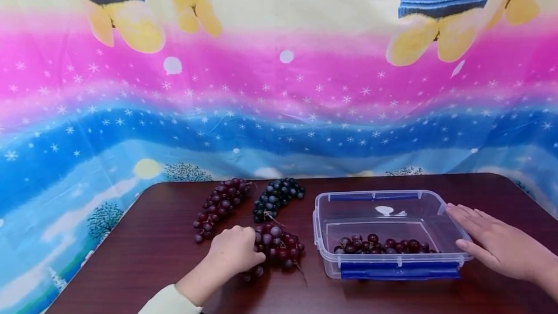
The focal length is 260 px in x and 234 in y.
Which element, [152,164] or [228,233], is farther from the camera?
[152,164]

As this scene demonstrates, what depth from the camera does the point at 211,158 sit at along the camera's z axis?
70.3 cm

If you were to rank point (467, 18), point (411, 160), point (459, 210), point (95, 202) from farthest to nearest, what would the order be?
point (411, 160) > point (95, 202) > point (459, 210) > point (467, 18)

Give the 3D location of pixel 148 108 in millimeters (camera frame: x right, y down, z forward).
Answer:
(-307, -128, 623)

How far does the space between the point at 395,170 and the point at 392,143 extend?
12.6 centimetres

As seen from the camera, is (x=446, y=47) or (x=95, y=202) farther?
(x=95, y=202)

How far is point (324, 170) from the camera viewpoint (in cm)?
72.4

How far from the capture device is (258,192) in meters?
0.724

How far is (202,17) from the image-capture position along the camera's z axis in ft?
1.606

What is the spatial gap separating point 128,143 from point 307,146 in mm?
469

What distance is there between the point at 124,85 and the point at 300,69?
0.402 metres

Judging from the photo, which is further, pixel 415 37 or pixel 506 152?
pixel 506 152

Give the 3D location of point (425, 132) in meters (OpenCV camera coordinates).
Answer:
(0.365, -0.068, 0.641)

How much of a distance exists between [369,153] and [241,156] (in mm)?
331

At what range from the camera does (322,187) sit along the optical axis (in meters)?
0.729

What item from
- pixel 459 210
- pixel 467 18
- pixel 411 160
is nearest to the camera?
pixel 467 18

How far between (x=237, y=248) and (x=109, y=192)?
0.429 m

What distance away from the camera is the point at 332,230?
612mm

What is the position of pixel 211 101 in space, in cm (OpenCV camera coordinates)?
(-15.9, -14.7, 62.1)

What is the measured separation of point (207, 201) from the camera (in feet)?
2.101

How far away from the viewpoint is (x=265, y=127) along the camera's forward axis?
2.062 ft

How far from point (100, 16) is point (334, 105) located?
1.576 feet

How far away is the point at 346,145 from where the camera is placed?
0.633 meters
